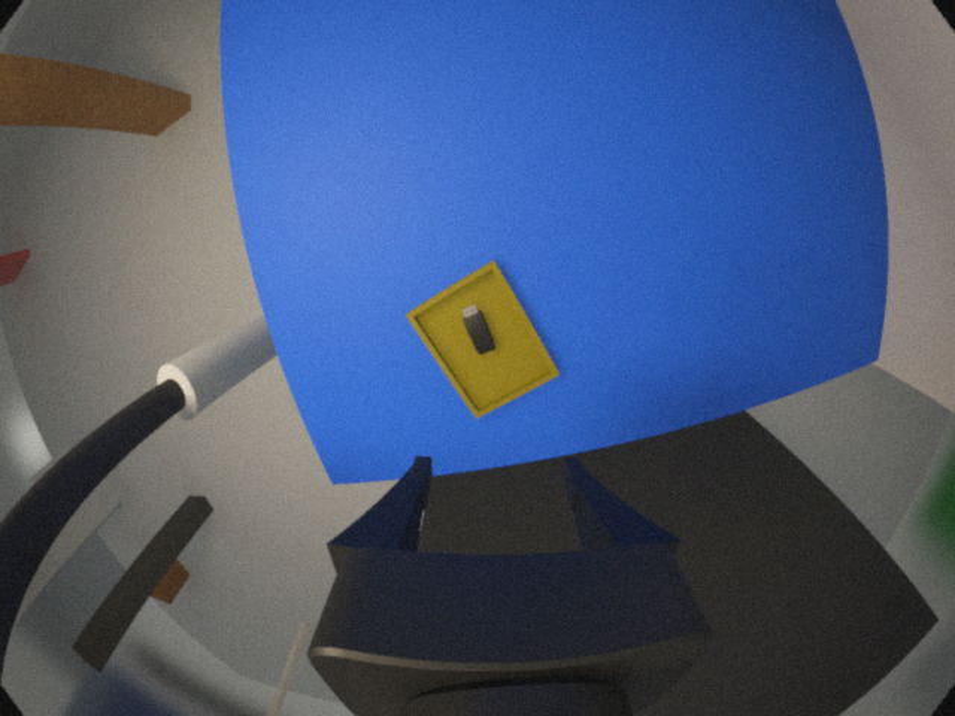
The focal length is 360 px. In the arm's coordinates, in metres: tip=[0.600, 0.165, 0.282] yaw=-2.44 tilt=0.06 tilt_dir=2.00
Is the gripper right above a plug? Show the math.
Plug: pixel (478, 330)
Where the gripper would land: (491, 333)
Gap right in the picture ≈ -0.014 m
Gap up in the picture ≈ 0.005 m
Picture right, in the arm's axes = (cos(yaw), sin(yaw)) = (cos(-2.44), sin(-2.44)) = (-0.764, -0.645)
Picture up, in the arm's axes = (-sin(yaw), cos(yaw)) = (0.645, -0.764)
Move = gap right × picture right + gap up × picture up = -0.014 × (-0.764, -0.645) + 0.005 × (0.645, -0.764) = (0.014, 0.005) m
Target = tip + move = (0.600, 0.165) + (0.014, 0.005) = (0.614, 0.170) m
Distance to move = √(0.014² + 0.005²) = 0.015 m
Lined up (within 0.02 m)? 0.015 < 0.02, so yes
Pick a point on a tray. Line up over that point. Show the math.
Tray: pixel (508, 328)
Where the gripper would land: (491, 333)
Gap right in the picture ≈ 0.017 m
Gap up in the picture ≈ 0.006 m
Picture right, in the arm's axes = (cos(yaw), sin(yaw)) = (cos(-2.44), sin(-2.44)) = (-0.764, -0.645)
Picture up, in the arm's axes = (-sin(yaw), cos(yaw)) = (0.645, -0.764)
Move = gap right × picture right + gap up × picture up = 0.017 × (-0.764, -0.645) + 0.006 × (0.645, -0.764) = (-0.009, -0.016) m
Target = tip + move = (0.600, 0.165) + (-0.009, -0.016) = (0.591, 0.149) m
Distance to move = √((-0.009)² + (-0.016)²) = 0.018 m
Lined up before moving (within 0.02 m)? 0.018 < 0.02, so yes
